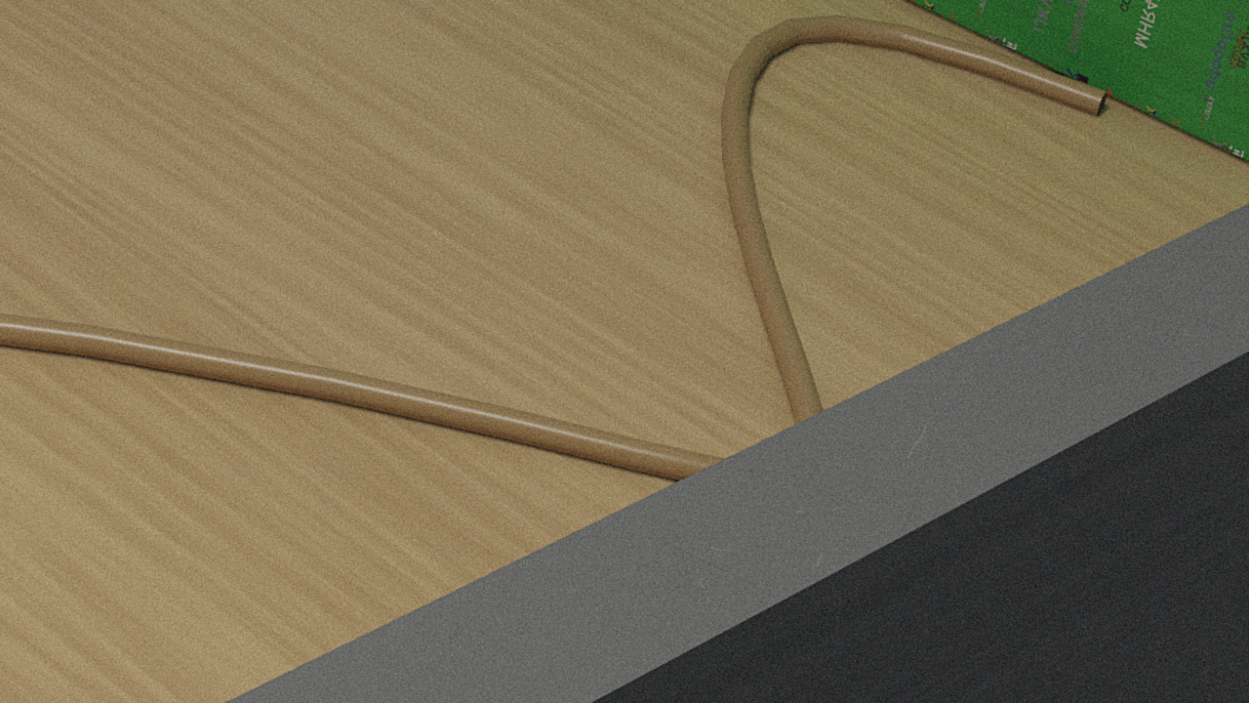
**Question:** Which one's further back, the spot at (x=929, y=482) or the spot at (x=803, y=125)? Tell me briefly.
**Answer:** The spot at (x=803, y=125) is the more distant one.

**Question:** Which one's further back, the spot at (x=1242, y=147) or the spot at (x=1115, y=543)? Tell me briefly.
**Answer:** The spot at (x=1242, y=147) is the more distant one.

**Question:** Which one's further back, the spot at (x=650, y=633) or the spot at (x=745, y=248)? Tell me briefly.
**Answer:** The spot at (x=745, y=248) is the more distant one.

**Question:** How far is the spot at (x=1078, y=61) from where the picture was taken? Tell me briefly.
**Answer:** About 80.6 cm from the camera.

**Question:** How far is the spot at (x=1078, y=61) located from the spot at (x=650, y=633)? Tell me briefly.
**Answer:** approx 45.5 cm

